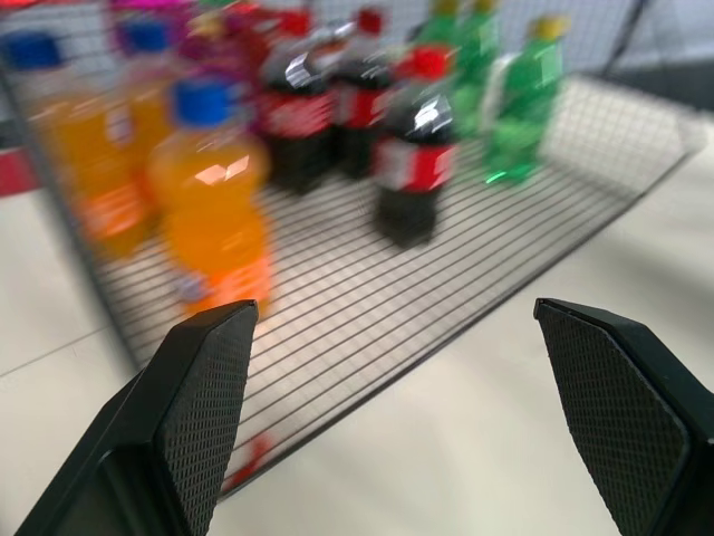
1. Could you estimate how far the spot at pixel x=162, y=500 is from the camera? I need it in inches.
approx. 2.4 in
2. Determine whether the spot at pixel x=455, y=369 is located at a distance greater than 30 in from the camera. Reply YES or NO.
NO
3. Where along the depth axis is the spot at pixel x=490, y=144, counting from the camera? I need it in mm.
approx. 453 mm
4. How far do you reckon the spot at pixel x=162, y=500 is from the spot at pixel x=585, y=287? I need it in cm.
approx. 36.3 cm
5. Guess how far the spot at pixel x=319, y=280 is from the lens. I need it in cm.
approx. 34.0 cm
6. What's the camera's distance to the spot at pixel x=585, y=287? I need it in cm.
approx. 35.4 cm
